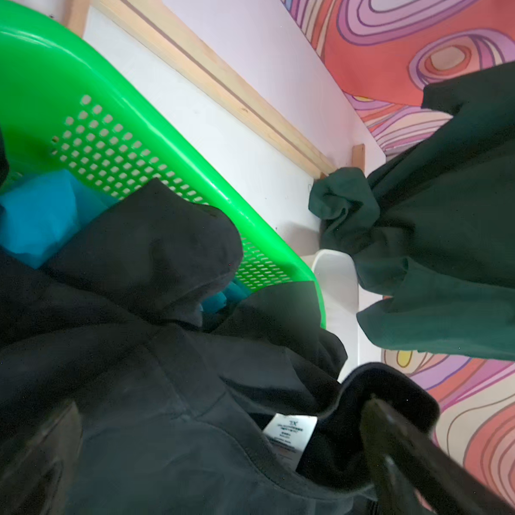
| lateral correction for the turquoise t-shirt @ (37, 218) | 99 millimeters left |
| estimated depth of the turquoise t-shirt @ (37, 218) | 157 millimeters |
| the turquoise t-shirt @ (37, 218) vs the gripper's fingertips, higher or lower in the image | higher |
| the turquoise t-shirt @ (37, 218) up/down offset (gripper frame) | 33 millimeters up |
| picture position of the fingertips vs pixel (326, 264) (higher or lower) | lower |
